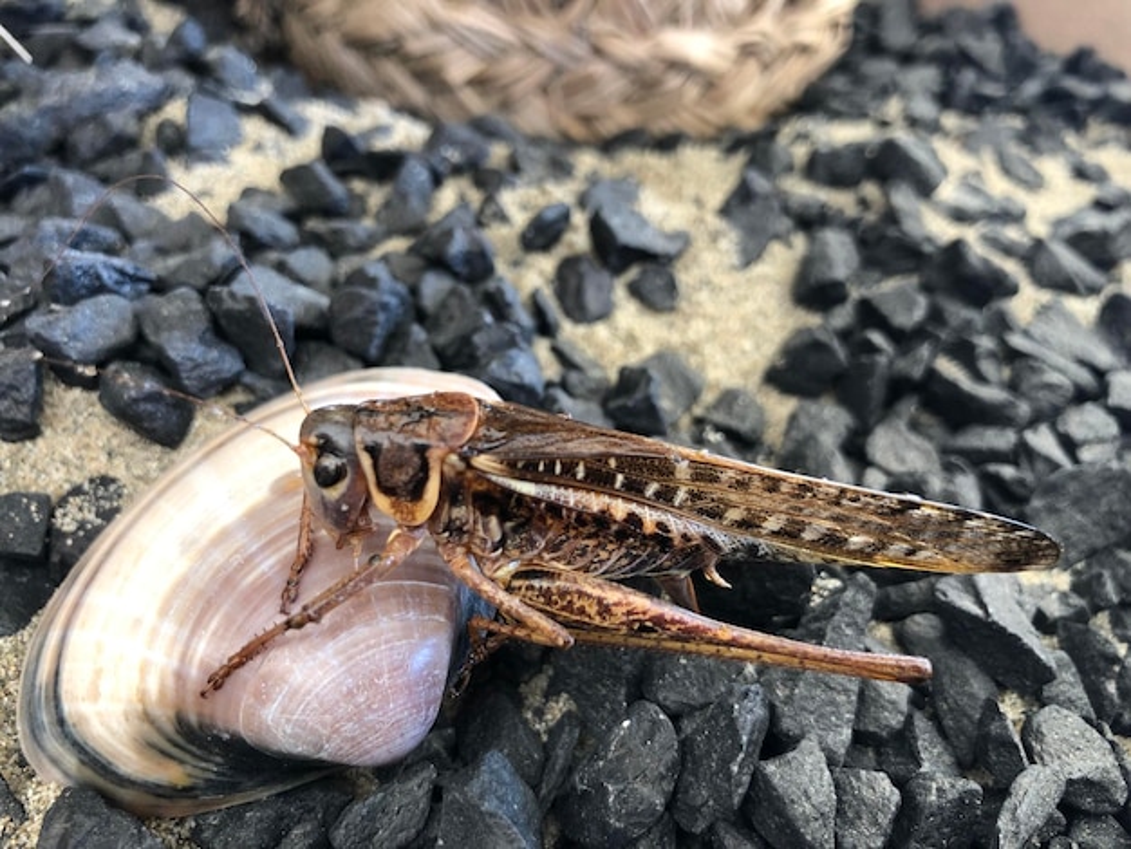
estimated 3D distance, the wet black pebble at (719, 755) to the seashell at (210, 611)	38 mm
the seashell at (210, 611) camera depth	95 mm
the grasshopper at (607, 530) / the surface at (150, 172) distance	62 mm
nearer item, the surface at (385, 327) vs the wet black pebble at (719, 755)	The wet black pebble at (719, 755)
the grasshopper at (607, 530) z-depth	102 mm
